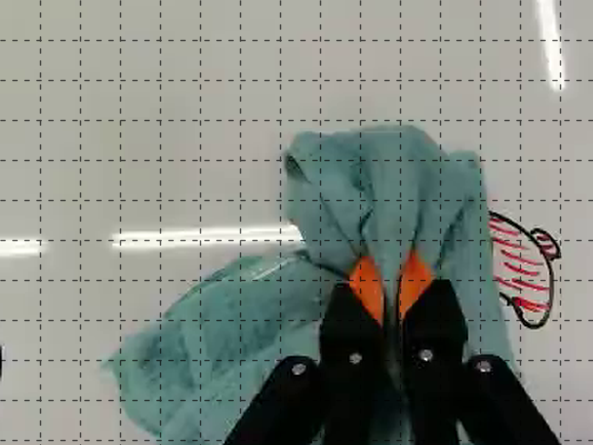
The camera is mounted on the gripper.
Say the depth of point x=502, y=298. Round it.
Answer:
0.19m
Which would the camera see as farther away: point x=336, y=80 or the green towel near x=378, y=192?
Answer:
point x=336, y=80
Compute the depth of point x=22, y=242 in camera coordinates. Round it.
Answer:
0.26m
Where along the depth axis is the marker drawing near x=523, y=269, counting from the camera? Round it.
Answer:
0.19m
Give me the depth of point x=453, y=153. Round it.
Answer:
0.21m
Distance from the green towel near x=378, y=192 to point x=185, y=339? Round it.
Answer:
0.12m
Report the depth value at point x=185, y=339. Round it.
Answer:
0.21m
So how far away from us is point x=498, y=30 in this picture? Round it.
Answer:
0.22m
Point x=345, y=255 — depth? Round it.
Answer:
0.19m
